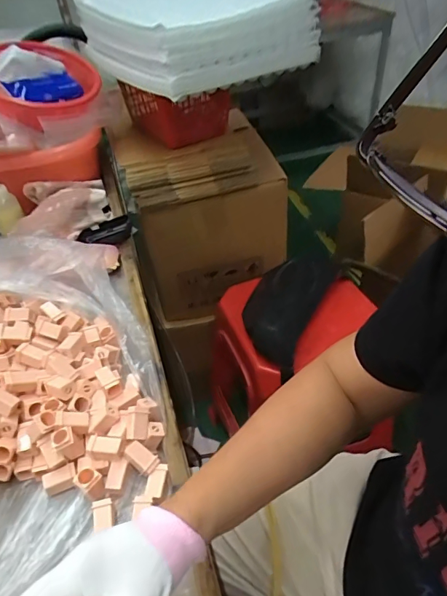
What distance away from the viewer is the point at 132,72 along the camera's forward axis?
0.71m

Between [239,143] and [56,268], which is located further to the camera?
[239,143]

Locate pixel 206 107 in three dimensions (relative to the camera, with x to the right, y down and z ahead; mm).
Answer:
(-35, -387, 915)

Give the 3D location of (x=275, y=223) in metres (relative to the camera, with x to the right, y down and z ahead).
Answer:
(0.116, -0.165, 0.988)

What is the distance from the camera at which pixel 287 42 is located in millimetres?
767

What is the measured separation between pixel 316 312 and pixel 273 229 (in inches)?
9.97

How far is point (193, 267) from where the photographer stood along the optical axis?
98.4cm

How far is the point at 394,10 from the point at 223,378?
1879 mm

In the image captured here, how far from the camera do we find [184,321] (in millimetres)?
1080

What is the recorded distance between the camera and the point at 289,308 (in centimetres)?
82.9

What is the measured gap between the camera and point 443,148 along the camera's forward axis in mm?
1566

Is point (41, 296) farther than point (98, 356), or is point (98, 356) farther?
point (41, 296)

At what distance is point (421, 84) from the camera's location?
88.85 inches

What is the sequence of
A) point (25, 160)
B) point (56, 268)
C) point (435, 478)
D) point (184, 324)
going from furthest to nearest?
point (184, 324) > point (25, 160) > point (56, 268) > point (435, 478)

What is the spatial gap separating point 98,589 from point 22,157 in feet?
2.42

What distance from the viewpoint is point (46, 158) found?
2.626ft

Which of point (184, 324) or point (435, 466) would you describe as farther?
point (184, 324)

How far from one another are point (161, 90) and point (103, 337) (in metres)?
0.40

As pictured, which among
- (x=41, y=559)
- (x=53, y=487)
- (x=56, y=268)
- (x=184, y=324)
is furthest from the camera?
(x=184, y=324)

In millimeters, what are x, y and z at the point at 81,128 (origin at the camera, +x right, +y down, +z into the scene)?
(-270, -320, 843)

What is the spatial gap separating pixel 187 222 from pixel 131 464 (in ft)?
1.83

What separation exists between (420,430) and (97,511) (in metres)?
0.32

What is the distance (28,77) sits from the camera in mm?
818
